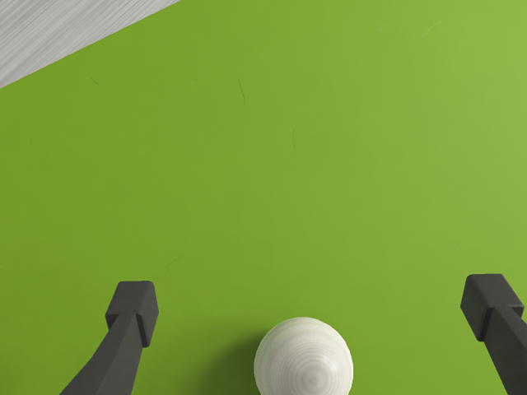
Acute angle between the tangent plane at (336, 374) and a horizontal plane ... 26°
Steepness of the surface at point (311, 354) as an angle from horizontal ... 25°
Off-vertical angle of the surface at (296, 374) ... 67°
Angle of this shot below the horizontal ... 80°
